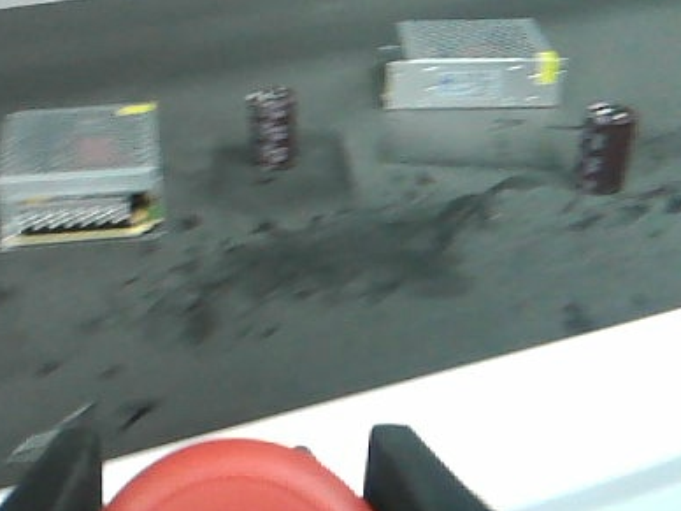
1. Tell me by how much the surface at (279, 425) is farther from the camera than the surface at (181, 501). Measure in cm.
25.4 centimetres
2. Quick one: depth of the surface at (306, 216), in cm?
55.0 centimetres
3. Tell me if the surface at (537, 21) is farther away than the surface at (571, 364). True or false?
True
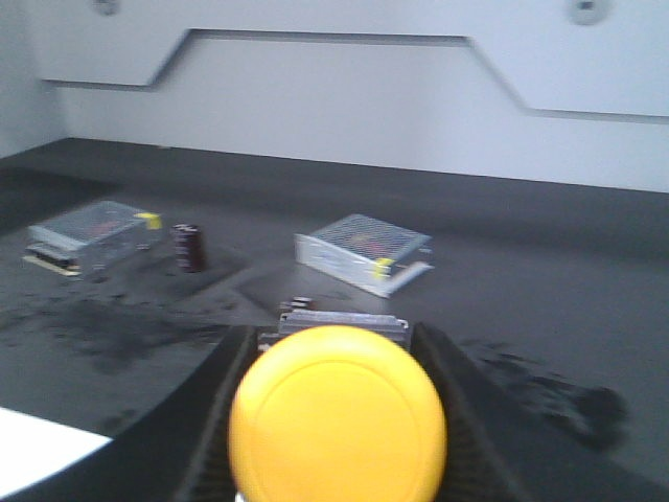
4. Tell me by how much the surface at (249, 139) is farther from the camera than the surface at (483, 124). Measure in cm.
14.4 centimetres
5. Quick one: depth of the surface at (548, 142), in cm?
90.9 centimetres
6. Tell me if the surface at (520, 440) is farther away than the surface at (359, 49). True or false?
False
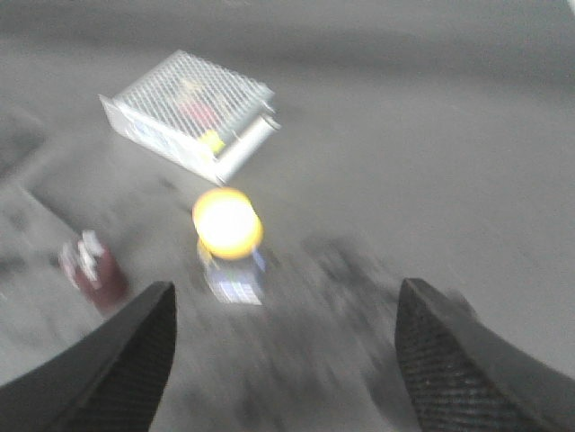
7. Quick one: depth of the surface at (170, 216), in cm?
37.8 centimetres
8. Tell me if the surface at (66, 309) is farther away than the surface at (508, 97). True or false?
False
